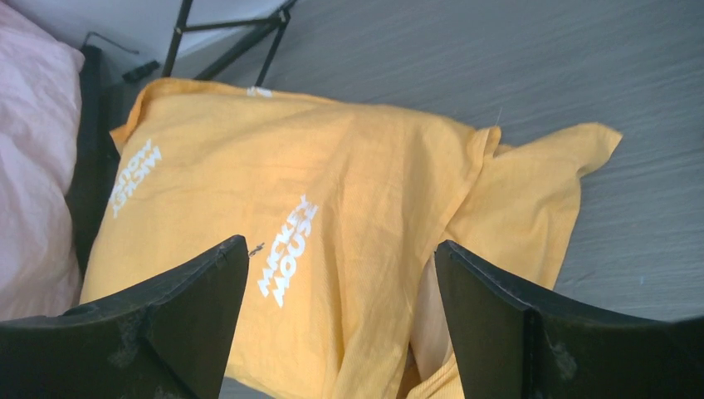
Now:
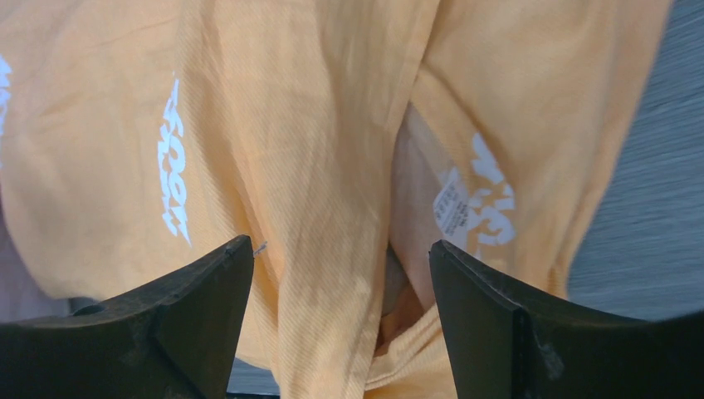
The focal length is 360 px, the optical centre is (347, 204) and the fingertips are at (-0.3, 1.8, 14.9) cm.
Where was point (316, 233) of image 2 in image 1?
[378, 311]
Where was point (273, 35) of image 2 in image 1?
[377, 197]
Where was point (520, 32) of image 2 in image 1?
[502, 227]
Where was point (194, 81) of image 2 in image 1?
[327, 210]
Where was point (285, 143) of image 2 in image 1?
[372, 255]
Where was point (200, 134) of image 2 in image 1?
[322, 239]
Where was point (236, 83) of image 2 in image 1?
[348, 216]
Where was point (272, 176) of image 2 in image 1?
[361, 272]
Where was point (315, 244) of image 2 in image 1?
[377, 318]
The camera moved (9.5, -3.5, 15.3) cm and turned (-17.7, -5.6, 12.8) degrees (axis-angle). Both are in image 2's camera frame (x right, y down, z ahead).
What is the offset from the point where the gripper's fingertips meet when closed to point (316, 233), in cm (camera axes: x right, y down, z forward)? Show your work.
Same point in image 1: (378, 311)
Lens distortion: small
Corrected for the turn = (378, 311) rotated by (17.7, 5.6, -12.8) degrees = (422, 185)
Disparity in x = 422 − 316 = 106 px
Pixels from centre = 422 − 347 = 75 px
Depth = (focal length × move right − pixels from centre × move ahead) / disparity = (360 × 9.5 − 75 × 15.3) / 106 = (3420 − 1147.5) / 106 = 2272.5 / 106 = 21.4 cm
Right of the camera = (x − centre x) × depth / focal length = (316 − 347) × 21.4 / 360 = -1.8 cm
Down from the camera = (y − centre y) × depth / focal length = (233 − 204) × 21.4 / 360 = 1.7 cm
Offset = (right, down, depth) − fingertips = (-1.8, 1.7, 21.4) − (-0.3, 1.8, 14.9) = (-1.5, -0.1, 6.5) cm
Between the fingers? no
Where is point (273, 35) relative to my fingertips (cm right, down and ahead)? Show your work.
Same point in image 1: (377, 197)
Lens distortion: small
Corrected for the turn = (377, 197) rotated by (17.7, 5.6, -12.8) degrees = (400, 70)
Disparity in x = 400 − 273 = 127 px
Pixels from centre = 400 − 347 = 53 px
Depth = (focal length × move right − pixels from centre × move ahead) / disparity = (360 × 9.5 − 53 × 15.3) / 127 = (3420 − 810.9) / 127 = 2609.1 / 127 = 20.5 cm
Right of the camera = (x − centre x) × depth / focal length = (273 − 347) × 20.5 / 360 = -4.2 cm
Down from the camera = (y − centre y) × depth / focal length = (35 − 204) × 20.5 / 360 = -9.6 cm
Offset = (right, down, depth) − fingertips = (-4.2, -9.6, 20.5) − (-0.3, 1.8, 14.9) = (-3.9, -11.4, 5.6) cm
Between the fingers? no
